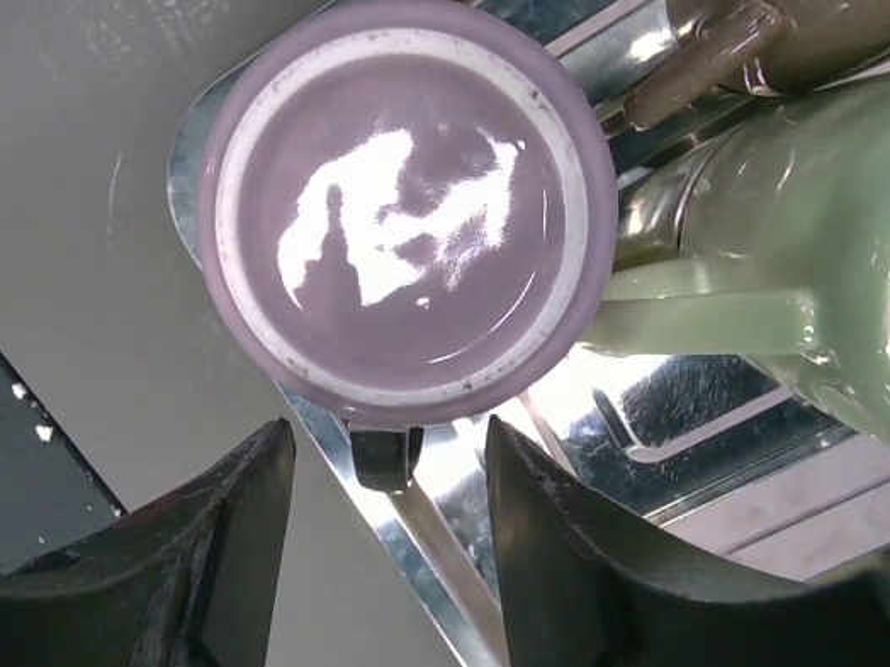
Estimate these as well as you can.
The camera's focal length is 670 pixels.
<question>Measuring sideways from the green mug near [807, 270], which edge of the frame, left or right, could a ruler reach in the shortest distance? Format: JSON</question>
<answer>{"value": "right"}</answer>
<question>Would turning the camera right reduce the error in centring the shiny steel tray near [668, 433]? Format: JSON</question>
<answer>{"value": "yes"}</answer>
